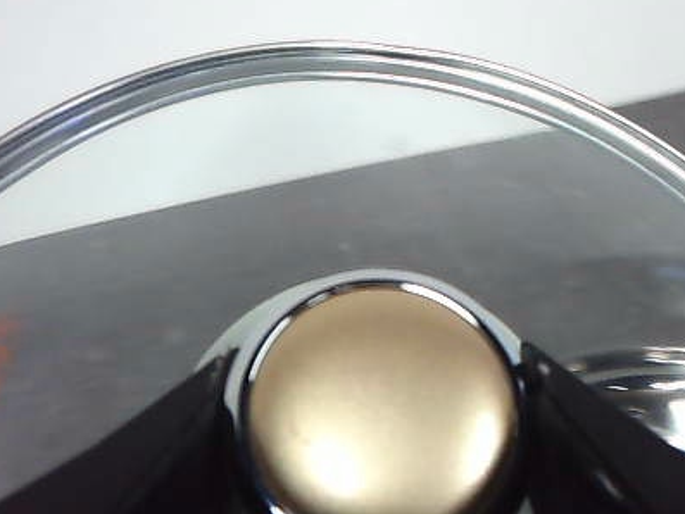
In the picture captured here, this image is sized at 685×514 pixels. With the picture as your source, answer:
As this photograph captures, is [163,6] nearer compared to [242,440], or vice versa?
[242,440]

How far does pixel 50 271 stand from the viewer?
31.11 inches

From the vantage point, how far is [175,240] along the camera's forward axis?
796 millimetres

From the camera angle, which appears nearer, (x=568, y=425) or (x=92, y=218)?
(x=568, y=425)

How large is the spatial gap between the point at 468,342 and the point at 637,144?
14.7 centimetres

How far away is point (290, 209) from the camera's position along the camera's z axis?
0.794 meters

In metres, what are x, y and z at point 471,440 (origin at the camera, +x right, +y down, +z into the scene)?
(0.017, 0.024, 0.104)

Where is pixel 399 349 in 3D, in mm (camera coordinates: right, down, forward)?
(8, 13, 110)

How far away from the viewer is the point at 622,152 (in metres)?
0.236

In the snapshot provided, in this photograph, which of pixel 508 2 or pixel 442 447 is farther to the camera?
pixel 508 2

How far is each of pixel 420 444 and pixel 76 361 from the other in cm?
62.0

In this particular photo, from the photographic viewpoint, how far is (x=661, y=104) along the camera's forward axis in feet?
2.726

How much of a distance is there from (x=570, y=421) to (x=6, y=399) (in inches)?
24.94

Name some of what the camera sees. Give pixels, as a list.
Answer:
- glass lid (157, 231)

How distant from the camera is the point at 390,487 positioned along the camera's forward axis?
0.100m

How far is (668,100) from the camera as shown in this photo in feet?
2.729

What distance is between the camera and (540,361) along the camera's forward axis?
0.123 metres

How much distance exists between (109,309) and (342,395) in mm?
654
